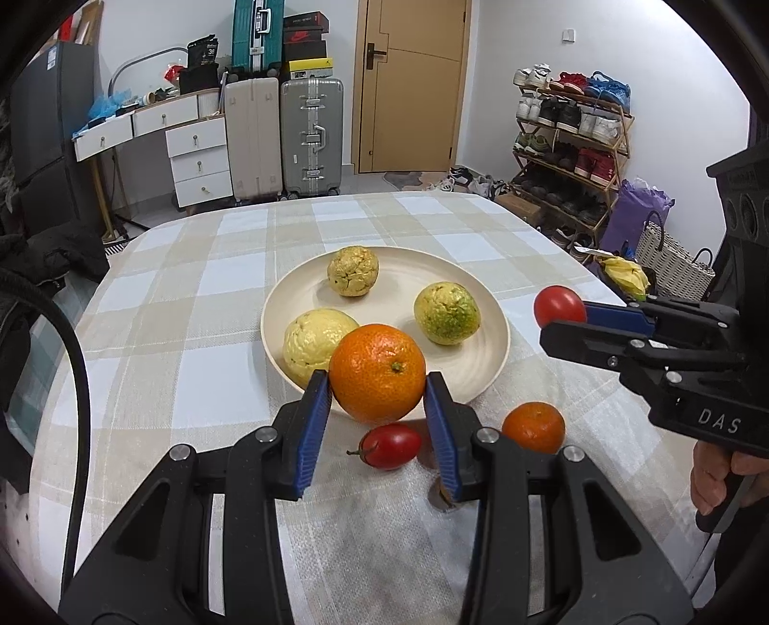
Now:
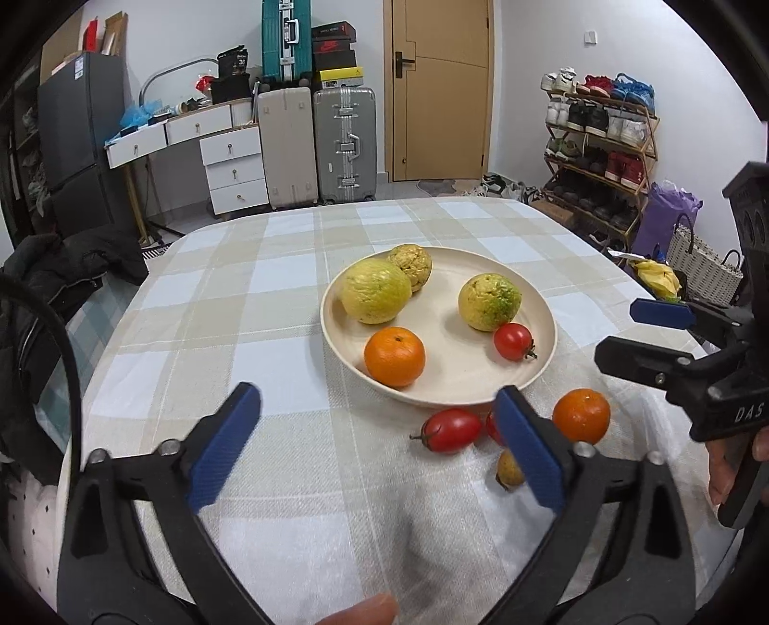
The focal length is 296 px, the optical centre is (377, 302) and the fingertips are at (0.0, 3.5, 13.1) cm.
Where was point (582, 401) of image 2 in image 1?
[534, 416]
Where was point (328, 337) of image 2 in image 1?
[267, 348]
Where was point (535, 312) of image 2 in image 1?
[487, 316]
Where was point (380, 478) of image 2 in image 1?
[319, 492]
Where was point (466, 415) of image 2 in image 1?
[407, 430]
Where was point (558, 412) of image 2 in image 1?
[508, 425]
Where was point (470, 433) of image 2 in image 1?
[411, 448]
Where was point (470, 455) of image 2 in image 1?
[413, 470]
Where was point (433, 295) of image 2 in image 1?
[381, 298]
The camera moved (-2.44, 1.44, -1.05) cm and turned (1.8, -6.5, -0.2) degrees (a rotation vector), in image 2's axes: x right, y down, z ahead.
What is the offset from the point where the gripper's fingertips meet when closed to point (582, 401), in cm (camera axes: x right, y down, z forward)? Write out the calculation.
Match in image 1: (534, 416)
Lens distortion: too large to triangulate
Estimated depth ≈ 18.6 cm
Right of the camera ≈ 16.5 cm
Down from the camera ≈ 8.0 cm
Offset = (right, down, depth) - fingertips = (16.5, 8.0, 18.6) - (0.0, 3.5, 13.1) = (16.5, 4.5, 5.5) cm
Between the fingers? no
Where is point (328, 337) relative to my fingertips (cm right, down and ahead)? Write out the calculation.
Match in image 1: (267, 348)
Lens distortion: too large to triangulate
Estimated depth ≈ 26.1 cm
Right of the camera = (x - centre x) * depth / focal length = (328 - 377) * 26.1 / 296 = -4.3 cm
Down from the camera = (y - centre y) * depth / focal length = (337 - 302) * 26.1 / 296 = 3.1 cm
Offset = (right, down, depth) - fingertips = (-4.3, 3.1, 26.1) - (0.0, 3.5, 13.1) = (-4.3, -0.4, 13.0) cm
Between the fingers? no
